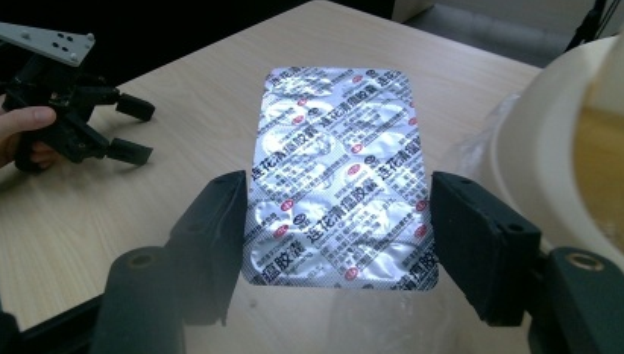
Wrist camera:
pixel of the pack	(337,175)
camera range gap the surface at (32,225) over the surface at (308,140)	8.6 inches
